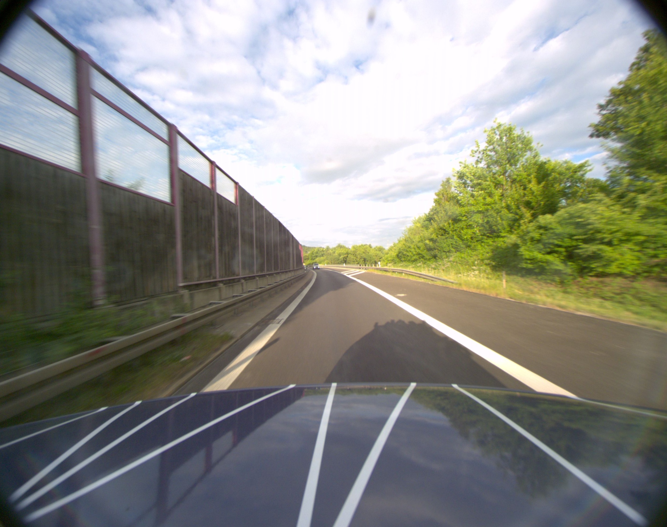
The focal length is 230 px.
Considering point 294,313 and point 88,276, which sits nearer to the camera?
point 88,276

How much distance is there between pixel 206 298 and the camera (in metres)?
6.90

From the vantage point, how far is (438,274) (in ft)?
61.0

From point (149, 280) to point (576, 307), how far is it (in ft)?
38.3

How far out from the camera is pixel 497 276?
13.3m

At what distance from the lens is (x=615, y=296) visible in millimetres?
7597

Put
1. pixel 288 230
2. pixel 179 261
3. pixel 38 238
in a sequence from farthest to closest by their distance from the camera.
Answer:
pixel 288 230
pixel 179 261
pixel 38 238

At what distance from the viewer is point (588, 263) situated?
932cm

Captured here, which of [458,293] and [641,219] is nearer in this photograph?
[641,219]

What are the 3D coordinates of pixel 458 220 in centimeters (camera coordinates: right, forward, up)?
(1072, 2038, 396)

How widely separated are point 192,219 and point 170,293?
7.20 feet

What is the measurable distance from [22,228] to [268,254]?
11.5 meters

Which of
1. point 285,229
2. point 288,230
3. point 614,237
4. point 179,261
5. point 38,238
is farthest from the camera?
point 288,230

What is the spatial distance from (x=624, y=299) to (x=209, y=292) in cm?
1294

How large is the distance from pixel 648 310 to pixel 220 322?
11.3 m

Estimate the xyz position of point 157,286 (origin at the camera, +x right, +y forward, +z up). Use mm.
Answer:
(-3920, 5170, -450)

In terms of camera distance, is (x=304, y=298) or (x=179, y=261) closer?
(x=179, y=261)

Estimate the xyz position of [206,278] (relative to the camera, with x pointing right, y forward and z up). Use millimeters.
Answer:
(-3937, 7191, -362)

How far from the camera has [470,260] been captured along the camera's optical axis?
17.3 m

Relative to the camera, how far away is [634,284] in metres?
7.59

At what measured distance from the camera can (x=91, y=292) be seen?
3.83 m

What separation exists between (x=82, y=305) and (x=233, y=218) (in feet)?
20.1

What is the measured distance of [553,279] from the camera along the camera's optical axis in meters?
10.2
